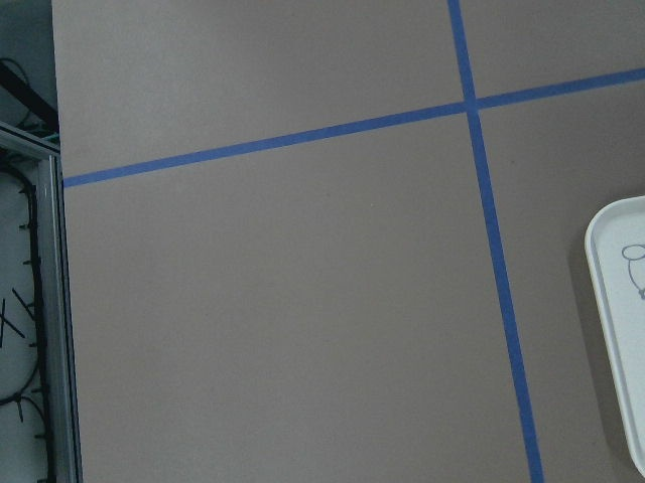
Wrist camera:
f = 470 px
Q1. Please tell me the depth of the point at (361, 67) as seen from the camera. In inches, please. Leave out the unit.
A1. 17.0

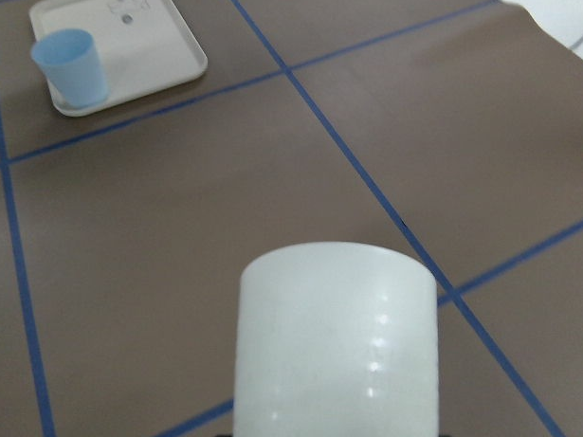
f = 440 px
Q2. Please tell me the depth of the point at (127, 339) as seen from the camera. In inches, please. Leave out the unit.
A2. 17.0

